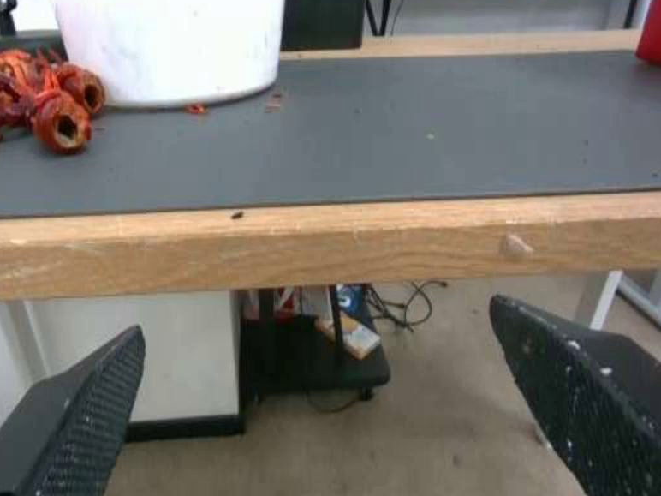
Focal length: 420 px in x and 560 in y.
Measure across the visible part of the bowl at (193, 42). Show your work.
Physical size: about 18.0 cm
Opposite edges: (63, 42), (280, 42)
Size in the image = 280 - 63 = 217 px
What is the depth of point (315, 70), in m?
0.472
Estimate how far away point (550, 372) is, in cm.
9.5
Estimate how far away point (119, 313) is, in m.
1.005
